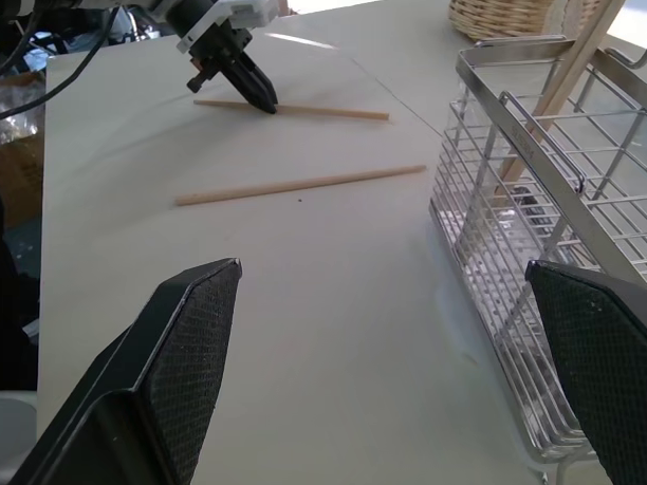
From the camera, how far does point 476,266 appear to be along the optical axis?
0.901ft

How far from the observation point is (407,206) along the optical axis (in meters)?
0.349

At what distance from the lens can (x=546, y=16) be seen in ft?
1.702

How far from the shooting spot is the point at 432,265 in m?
0.305

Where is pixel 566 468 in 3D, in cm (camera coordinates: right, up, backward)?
(11.7, -11.0, -20.2)

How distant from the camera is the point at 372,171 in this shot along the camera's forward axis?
376mm

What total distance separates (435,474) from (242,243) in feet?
0.656

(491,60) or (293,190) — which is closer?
(491,60)

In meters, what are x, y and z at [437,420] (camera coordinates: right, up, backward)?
(0.062, -0.097, -0.229)

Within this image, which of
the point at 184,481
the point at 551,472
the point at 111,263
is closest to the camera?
the point at 184,481

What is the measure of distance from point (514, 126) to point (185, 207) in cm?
25.8

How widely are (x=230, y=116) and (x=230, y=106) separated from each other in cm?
2.2

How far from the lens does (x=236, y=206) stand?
13.82 inches

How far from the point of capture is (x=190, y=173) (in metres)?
0.382

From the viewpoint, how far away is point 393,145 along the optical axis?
1.352 feet

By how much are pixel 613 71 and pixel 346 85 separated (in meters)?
0.317

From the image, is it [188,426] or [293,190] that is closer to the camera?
[188,426]

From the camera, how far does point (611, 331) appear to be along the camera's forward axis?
0.232 feet

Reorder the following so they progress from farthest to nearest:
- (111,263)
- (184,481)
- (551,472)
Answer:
1. (111,263)
2. (551,472)
3. (184,481)

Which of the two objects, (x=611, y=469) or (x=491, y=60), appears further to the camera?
(x=491, y=60)

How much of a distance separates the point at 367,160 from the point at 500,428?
0.827ft

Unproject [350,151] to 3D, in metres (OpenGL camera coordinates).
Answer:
(0.026, 0.088, -0.405)

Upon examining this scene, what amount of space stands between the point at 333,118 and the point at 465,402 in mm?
314
